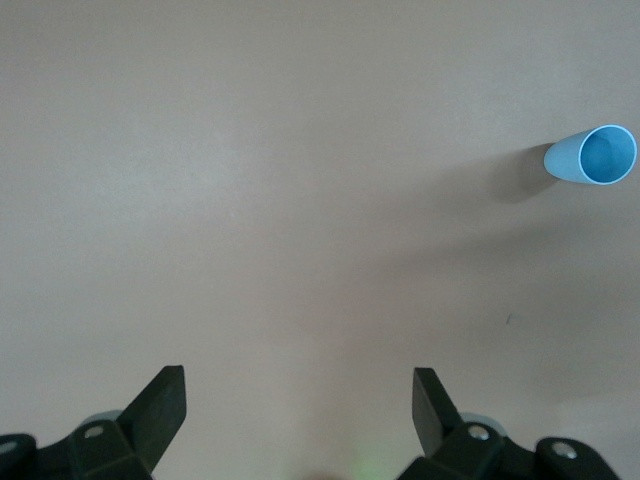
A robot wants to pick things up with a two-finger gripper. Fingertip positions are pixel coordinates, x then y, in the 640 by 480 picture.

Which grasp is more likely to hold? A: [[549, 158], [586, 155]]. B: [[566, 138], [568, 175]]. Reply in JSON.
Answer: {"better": "A", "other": "finger_hits_object"}

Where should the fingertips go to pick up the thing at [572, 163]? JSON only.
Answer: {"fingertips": [[568, 130], [571, 188]]}

